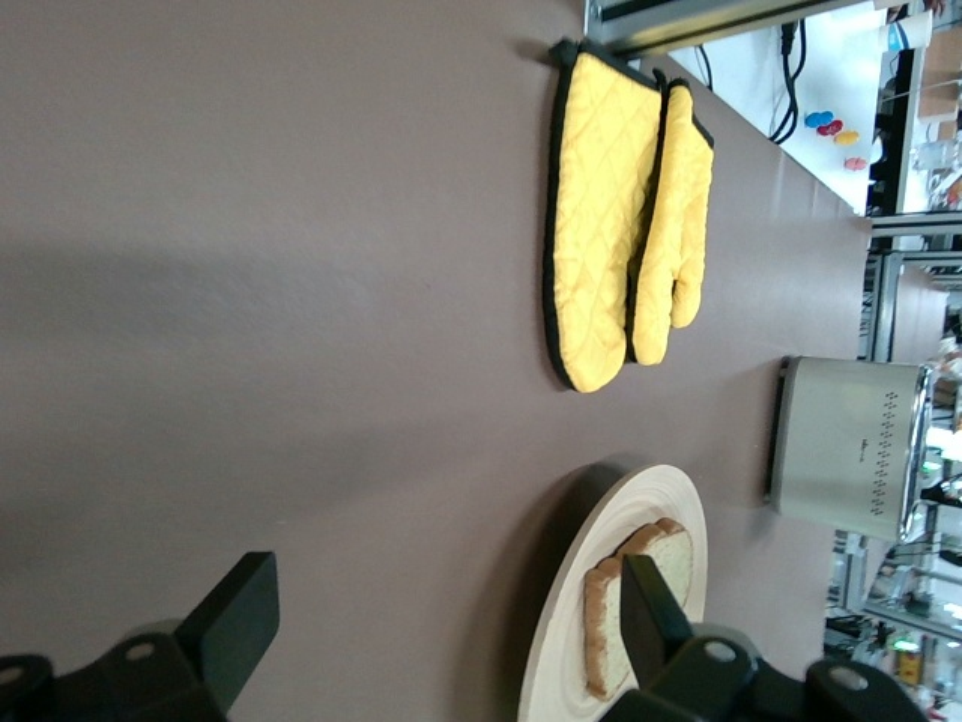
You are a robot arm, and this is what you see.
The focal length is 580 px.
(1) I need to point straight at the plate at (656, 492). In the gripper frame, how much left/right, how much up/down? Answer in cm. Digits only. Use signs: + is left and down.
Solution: (-15.1, 6.9)
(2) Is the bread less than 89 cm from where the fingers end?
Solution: yes
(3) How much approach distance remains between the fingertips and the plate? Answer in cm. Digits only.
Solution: 31.4
